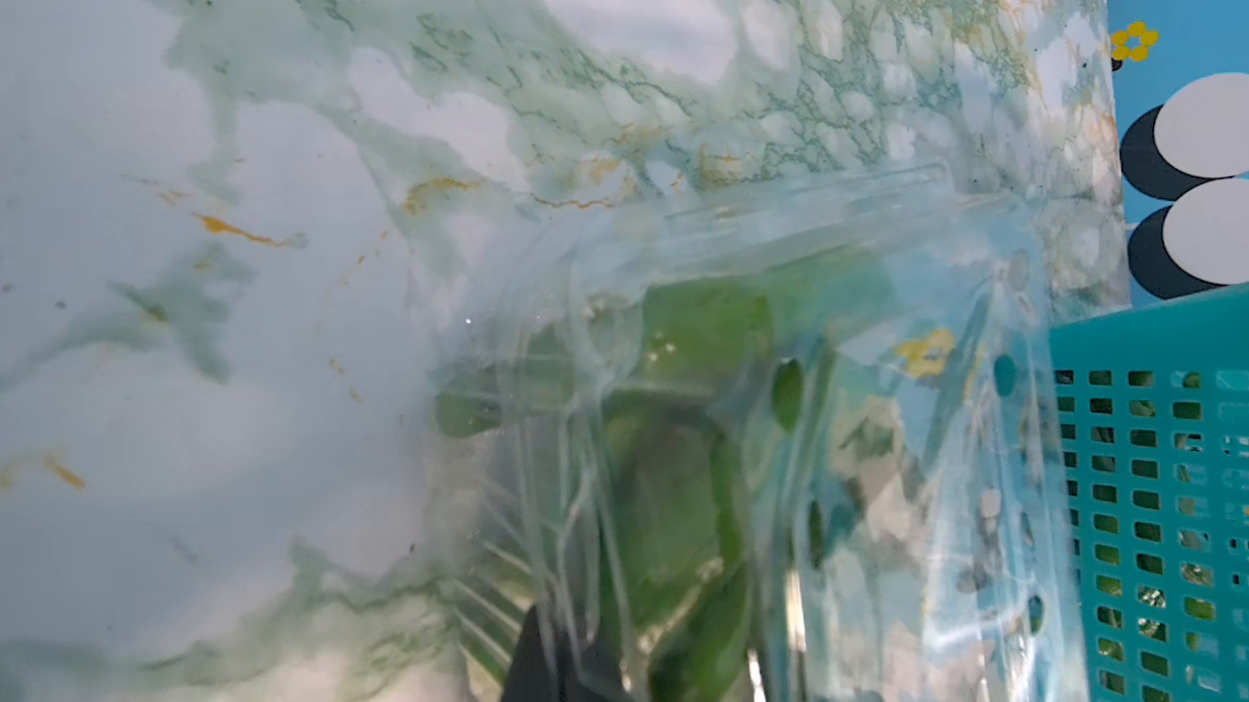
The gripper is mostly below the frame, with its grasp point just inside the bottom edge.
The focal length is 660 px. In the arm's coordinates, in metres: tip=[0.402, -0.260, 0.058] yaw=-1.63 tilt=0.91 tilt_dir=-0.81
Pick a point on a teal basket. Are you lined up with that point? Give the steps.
Teal basket: pixel (1218, 544)
Where the gripper would land if lowered vertically: (403, 571)
Error right in the picture ≈ 0.270 m
Error up in the picture ≈ -0.022 m (as if seen from straight overhead; perspective puts the point's pixel above the landing spot)
Picture right, in the arm's axes = (cos(yaw), sin(yaw)) = (cos(-1.63), sin(-1.63)) = (-0.059, -0.998)
Picture up, in the arm's axes = (-sin(yaw), cos(yaw)) = (0.998, -0.059)
Move = error right × picture right + error up × picture up = 0.270 × (-0.059, -0.998) + (-0.022) × (0.998, -0.059) = (-0.038, -0.268) m
New position = tip + move = (0.402, -0.260) + (-0.038, -0.268) = (0.364, -0.528) m
Distance to move = √((-0.038)² + (-0.268)²) = 0.271 m
Lined up (within 0.02 m)? 0.271 ≥ 0.02, so no
